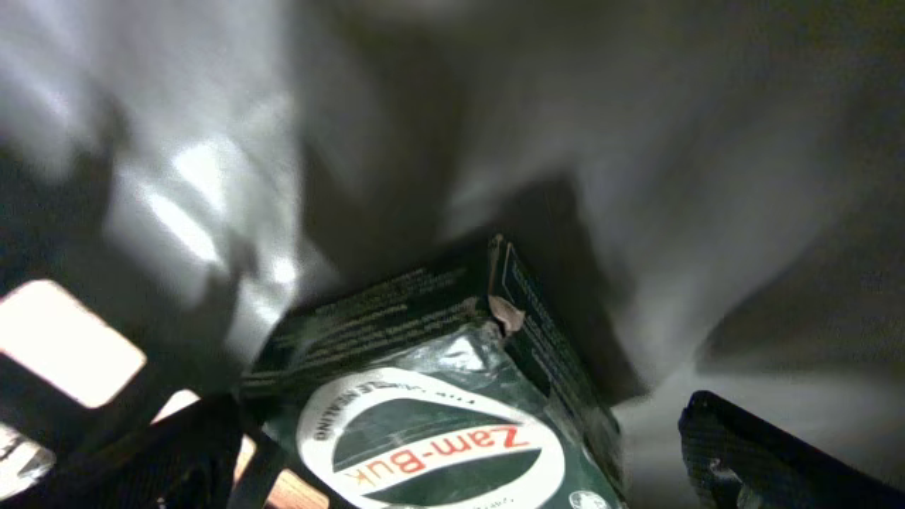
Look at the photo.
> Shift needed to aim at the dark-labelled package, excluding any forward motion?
Left: 0.006 m, then up: 0.014 m.
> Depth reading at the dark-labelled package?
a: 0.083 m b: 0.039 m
a
